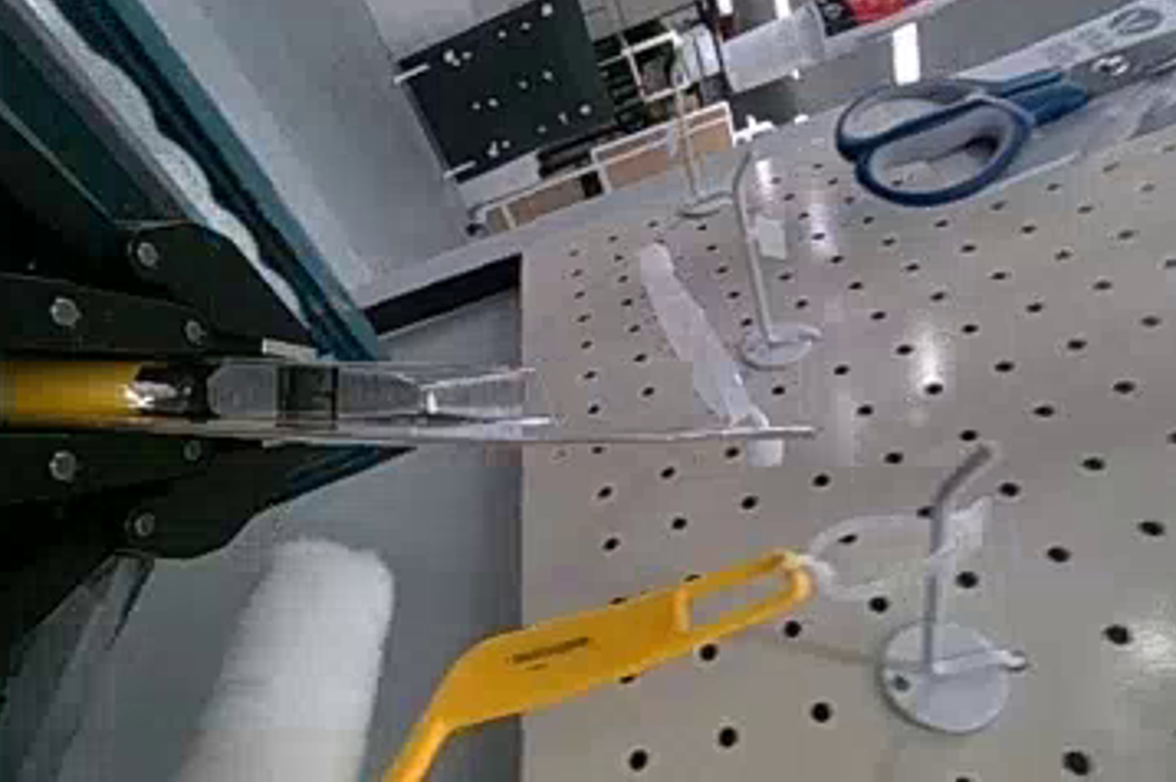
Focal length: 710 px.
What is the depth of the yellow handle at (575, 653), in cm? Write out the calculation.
Real size ≈ 10.3 cm
Opposite edges: (413, 728), (798, 552)
Size in the image = sqrt((798 - 413)^2 + (728 - 552)^2) = 423 px
Distance from the camera = focal length * real size / size in the image = 710 * 10.3 / 423 = 17.3 cm
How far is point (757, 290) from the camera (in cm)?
32.7
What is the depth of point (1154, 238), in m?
0.317
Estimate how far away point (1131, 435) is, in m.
0.247
